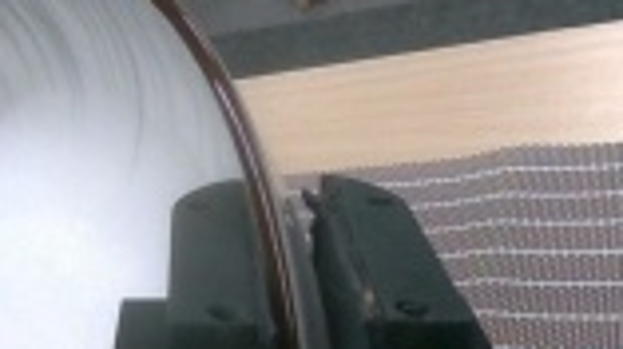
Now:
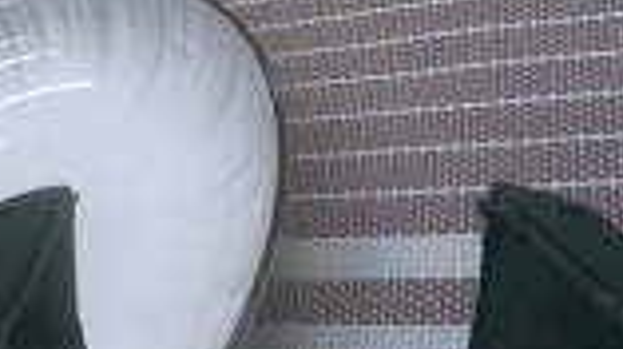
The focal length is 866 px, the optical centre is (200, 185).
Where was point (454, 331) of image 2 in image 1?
out of view
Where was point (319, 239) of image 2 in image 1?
out of view
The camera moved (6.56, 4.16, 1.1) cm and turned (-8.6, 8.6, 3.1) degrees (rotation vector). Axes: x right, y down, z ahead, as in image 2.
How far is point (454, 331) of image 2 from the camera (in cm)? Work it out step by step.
Same point in image 1: out of view, so can't triangulate
Depth by eye ≈ 18.2 cm
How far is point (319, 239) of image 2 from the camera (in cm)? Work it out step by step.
Same point in image 1: out of view, so can't triangulate
Depth by eye ≈ 20.9 cm
